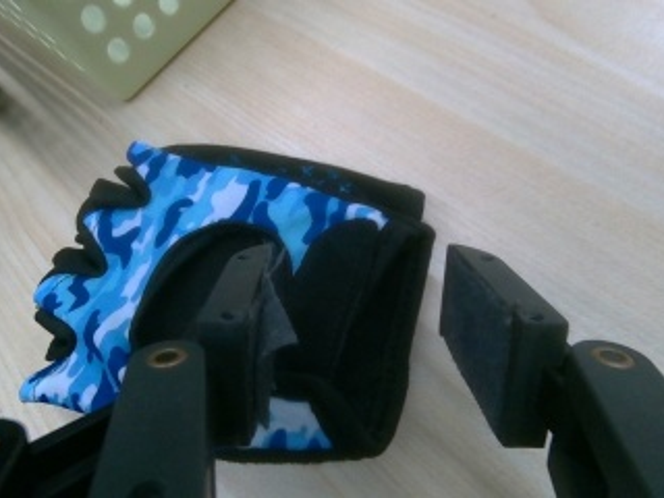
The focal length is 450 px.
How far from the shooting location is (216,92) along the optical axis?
195 millimetres

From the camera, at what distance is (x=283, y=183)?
145 millimetres

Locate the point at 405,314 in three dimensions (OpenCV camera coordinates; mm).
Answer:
(21, 19, 130)

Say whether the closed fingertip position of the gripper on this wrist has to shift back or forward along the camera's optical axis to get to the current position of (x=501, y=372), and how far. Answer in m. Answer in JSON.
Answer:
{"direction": "back", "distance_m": 0.037}

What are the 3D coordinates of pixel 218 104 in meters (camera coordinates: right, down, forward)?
(-0.049, -0.062, 0.192)

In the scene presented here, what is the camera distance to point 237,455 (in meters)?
0.114

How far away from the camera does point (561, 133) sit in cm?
15.3

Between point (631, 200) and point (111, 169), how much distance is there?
0.194 m

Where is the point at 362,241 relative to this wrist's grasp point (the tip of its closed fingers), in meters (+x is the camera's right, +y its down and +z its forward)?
(0.003, -0.009, 0.020)

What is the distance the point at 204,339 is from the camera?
0.070 metres

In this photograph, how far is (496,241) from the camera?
5.63 inches

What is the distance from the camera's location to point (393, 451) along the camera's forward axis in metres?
0.125

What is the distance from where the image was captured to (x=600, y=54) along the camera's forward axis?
0.162 meters

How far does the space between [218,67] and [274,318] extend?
151mm

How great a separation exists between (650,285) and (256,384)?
0.381 feet

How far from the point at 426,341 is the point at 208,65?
0.508 ft

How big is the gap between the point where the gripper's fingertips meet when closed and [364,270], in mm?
18

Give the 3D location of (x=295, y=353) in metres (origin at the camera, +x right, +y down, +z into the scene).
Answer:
(-0.010, 0.028, 0.119)

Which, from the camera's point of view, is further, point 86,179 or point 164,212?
point 86,179

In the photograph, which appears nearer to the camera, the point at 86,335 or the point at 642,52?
the point at 86,335

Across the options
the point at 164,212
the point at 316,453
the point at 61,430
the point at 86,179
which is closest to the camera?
the point at 61,430

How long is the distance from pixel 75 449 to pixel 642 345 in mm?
134

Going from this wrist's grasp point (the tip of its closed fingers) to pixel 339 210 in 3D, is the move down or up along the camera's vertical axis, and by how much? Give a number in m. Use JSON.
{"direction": "up", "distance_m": 0.018}

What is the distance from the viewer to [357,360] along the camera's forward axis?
0.415 ft

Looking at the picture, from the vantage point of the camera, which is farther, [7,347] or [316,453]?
[7,347]

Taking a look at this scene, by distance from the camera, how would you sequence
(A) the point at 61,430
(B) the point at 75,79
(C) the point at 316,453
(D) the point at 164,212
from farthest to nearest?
(B) the point at 75,79 → (D) the point at 164,212 → (C) the point at 316,453 → (A) the point at 61,430

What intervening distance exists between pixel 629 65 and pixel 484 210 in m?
0.075
